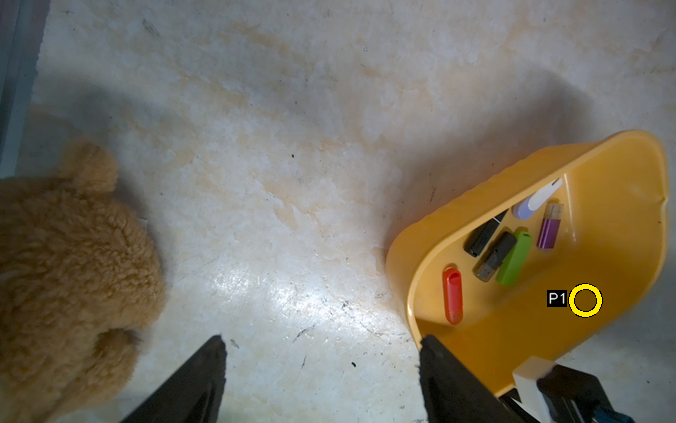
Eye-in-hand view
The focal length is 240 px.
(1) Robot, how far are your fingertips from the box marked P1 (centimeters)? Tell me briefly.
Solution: From the fingertips, the distance to the box marked P1 comes to 27.7 centimeters.
